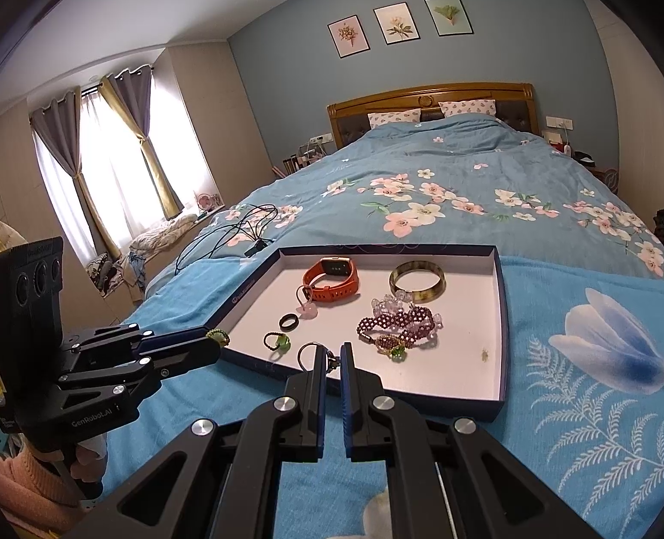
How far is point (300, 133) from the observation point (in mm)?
2497

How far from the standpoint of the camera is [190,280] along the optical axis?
47.6 cm

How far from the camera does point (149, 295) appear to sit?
888mm

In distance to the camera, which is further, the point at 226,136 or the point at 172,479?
the point at 226,136

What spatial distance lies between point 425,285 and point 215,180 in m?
2.535

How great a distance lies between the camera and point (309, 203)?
0.974 m

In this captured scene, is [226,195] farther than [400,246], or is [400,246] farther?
[226,195]

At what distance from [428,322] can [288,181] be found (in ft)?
4.165

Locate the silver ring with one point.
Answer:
[310, 355]

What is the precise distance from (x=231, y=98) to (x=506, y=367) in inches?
123.07

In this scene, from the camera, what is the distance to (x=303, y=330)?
0.271 m

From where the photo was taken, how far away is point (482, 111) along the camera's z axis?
139.6 cm

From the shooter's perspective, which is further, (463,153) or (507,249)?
(463,153)

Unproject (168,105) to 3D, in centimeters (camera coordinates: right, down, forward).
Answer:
(-163.6, -170.7, 190.6)

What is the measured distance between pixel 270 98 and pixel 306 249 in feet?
9.124

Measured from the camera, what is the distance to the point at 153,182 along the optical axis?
6.726ft

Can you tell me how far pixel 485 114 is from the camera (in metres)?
1.377

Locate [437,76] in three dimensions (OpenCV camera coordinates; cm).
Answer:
(83.8, -158.2, 158.2)
